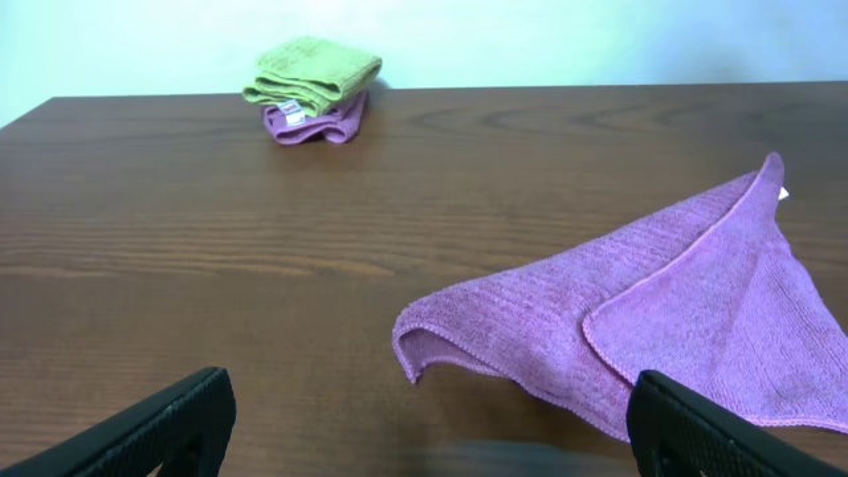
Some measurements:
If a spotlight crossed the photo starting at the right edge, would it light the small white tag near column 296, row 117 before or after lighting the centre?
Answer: After.
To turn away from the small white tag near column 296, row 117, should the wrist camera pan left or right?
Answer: Right.
